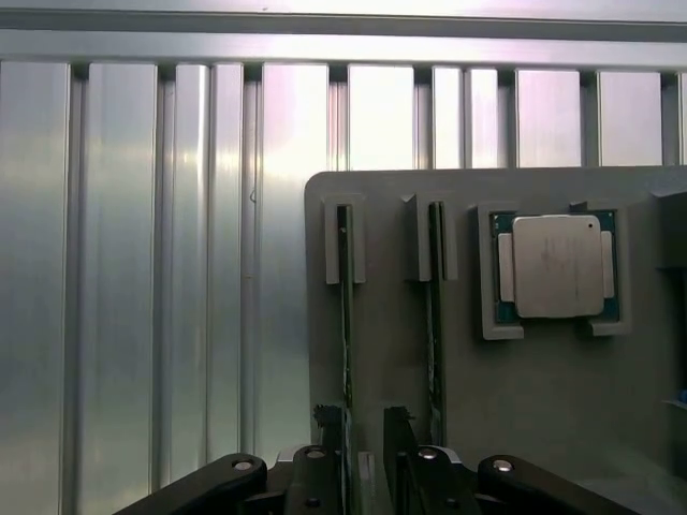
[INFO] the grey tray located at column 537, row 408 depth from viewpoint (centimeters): 18.6
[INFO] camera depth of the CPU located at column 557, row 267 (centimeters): 17.5
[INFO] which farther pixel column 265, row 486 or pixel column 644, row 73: pixel column 644, row 73
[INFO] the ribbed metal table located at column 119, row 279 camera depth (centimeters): 19.1
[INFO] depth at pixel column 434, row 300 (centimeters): 17.2
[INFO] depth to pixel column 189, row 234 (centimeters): 19.4
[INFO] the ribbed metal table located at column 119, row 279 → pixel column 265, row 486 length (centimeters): 13.3
